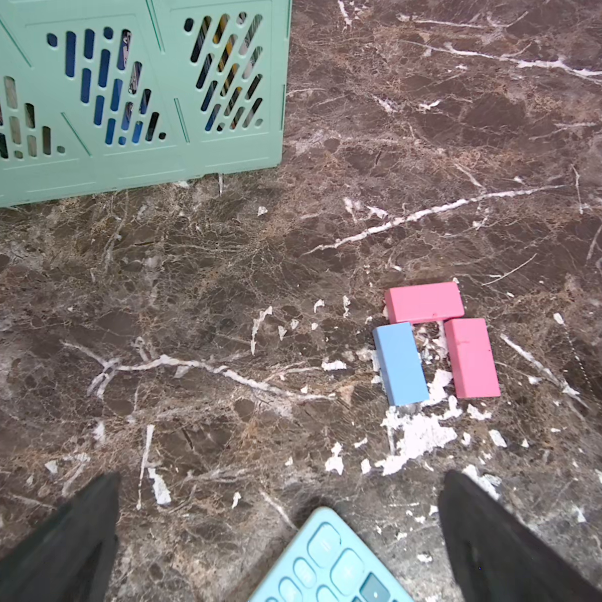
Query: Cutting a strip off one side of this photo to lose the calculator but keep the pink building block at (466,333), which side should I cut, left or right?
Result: left
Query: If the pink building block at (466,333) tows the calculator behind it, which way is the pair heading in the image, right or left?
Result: right
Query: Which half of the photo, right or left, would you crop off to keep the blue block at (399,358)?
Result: left
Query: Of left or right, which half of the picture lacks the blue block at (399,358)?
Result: left
